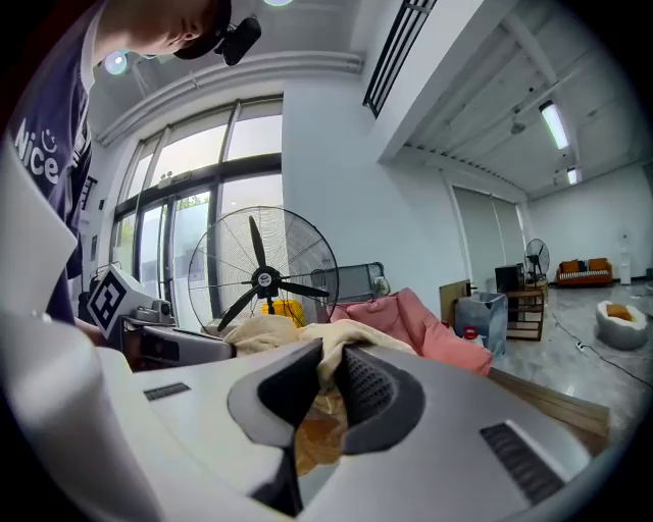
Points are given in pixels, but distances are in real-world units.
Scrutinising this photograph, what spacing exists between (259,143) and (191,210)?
1.430 meters

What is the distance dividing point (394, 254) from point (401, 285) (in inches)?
14.36

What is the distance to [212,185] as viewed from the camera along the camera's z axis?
178.1cm

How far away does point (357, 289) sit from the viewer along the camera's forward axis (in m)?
1.359

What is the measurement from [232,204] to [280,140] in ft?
3.977

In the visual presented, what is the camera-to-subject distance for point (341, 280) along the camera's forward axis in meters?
1.356

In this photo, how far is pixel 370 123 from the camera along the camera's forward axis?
181.9 cm

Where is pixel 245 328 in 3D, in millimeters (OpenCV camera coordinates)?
(-97, 77, 159)

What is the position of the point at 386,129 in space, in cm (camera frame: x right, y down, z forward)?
(66.1, -153.1, 139.3)

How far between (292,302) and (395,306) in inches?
34.49

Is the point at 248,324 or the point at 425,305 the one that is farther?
the point at 425,305

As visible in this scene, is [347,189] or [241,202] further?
[241,202]

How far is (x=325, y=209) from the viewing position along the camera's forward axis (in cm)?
159.6

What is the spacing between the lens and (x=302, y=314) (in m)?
1.353

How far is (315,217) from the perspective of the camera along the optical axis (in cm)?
157.3

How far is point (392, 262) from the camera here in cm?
163.6

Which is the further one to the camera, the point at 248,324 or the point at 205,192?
the point at 205,192

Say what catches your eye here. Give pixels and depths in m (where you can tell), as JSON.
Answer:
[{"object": "cloth", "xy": [297, 335]}, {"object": "seat", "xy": [429, 327], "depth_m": 0.821}]
